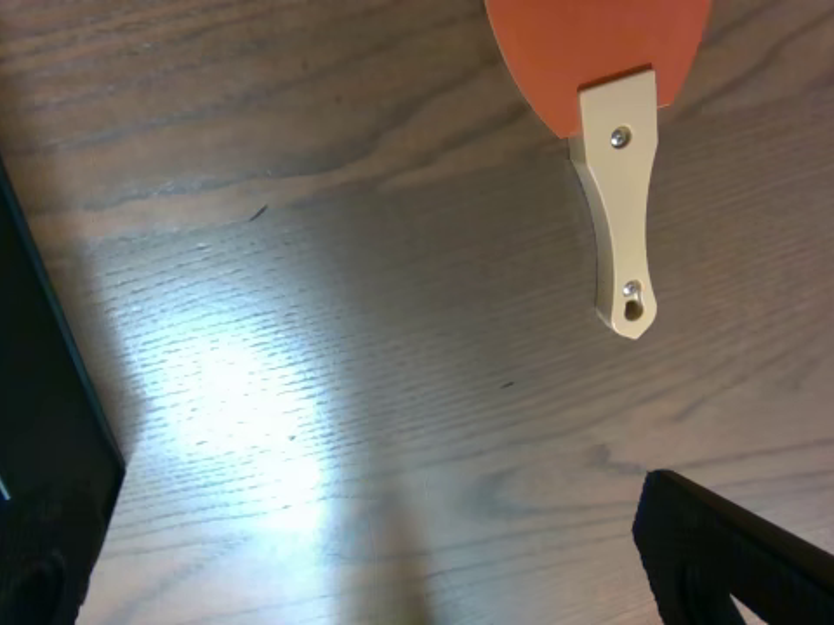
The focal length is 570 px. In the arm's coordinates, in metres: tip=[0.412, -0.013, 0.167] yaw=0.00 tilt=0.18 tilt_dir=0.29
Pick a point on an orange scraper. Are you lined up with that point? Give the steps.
Orange scraper: at (598, 52)
Where the gripper would land: (299, 243)
Gap right in the picture ≈ 0.124 m
Gap up in the picture ≈ 0.081 m
Picture right, in the arm's axes = (cos(yaw), sin(yaw)) = (cos(0.00), sin(0.00)) = (1.000, 0.000)
Picture up, in the arm's axes = (-sin(yaw), cos(yaw)) = (0.000, 1.000)
Move = gap right × picture right + gap up × picture up = 0.124 × (1.000, 0.000) + 0.081 × (0.000, 1.000) = (0.124, 0.081) m
Target = tip + move = (0.412, -0.013) + (0.124, 0.081) = (0.536, 0.068) m
Distance to move = √(0.124² + 0.081²) = 0.148 m
Lined up (within 0.02 m)? 0.148 ≥ 0.02, so no
